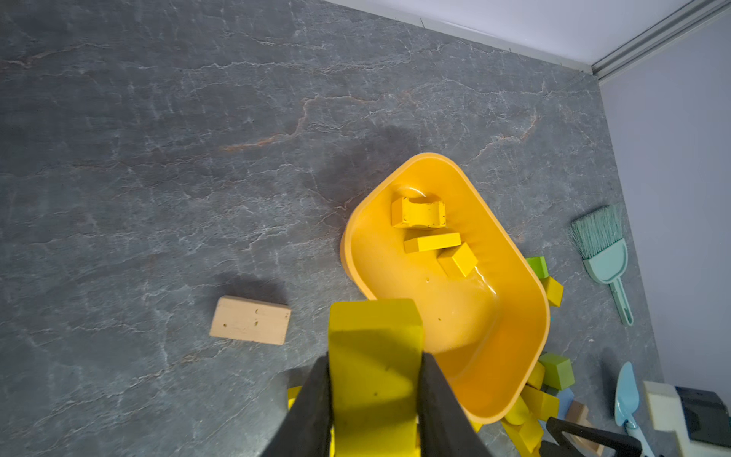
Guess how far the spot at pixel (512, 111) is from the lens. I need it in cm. 42.6
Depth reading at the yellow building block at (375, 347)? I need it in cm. 8.0
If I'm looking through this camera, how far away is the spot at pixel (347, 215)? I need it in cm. 29.4
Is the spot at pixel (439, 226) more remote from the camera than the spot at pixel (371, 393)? Yes
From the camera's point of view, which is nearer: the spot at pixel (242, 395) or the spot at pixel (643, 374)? spot at pixel (242, 395)
